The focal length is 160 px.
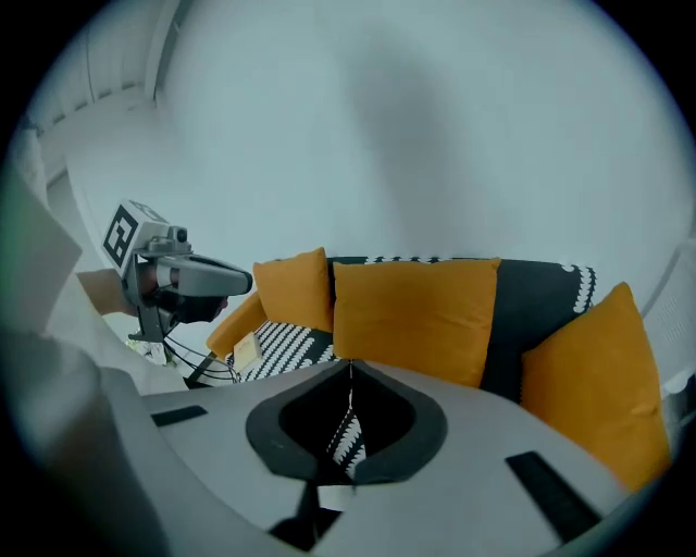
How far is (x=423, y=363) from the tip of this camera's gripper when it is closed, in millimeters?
420

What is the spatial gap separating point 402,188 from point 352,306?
15.84 inches

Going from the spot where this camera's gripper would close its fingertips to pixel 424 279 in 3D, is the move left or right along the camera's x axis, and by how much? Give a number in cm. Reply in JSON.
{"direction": "right", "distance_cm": 20.7}

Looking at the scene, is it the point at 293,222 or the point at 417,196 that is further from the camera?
the point at 293,222

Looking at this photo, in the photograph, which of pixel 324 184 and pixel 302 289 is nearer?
pixel 324 184

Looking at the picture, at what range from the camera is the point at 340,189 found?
0.54 meters

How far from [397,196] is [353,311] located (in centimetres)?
39.5

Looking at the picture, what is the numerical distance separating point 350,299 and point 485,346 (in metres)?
0.42

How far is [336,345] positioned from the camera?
0.61 metres

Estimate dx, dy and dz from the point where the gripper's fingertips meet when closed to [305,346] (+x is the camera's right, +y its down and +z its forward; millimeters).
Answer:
(-209, 264, 631)

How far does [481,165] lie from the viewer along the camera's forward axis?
0.30 meters

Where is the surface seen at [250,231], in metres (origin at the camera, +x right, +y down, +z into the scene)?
(-0.696, -0.341, 1.023)

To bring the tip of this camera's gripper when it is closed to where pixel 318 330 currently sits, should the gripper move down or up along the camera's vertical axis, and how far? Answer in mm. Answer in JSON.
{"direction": "down", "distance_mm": 201}

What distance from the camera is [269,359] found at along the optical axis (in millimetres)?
729

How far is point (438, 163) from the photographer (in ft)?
1.16

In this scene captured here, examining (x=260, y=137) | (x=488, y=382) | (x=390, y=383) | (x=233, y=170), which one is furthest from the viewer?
(x=233, y=170)

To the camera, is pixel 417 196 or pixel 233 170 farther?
pixel 233 170

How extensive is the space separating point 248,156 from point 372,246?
2.537 feet

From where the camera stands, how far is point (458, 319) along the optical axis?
369mm

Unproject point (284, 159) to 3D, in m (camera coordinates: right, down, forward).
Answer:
(-0.273, -0.499, 0.565)

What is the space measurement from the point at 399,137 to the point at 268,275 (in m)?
0.81

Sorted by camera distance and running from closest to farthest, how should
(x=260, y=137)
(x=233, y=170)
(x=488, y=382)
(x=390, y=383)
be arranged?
(x=390, y=383) → (x=488, y=382) → (x=260, y=137) → (x=233, y=170)

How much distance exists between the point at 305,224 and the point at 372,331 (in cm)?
55.4

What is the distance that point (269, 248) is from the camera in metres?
1.01

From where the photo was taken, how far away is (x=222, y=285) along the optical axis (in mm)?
147

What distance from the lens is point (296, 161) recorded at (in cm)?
55.0

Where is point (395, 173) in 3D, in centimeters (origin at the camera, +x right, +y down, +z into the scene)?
(13.2, -31.4, 42.7)
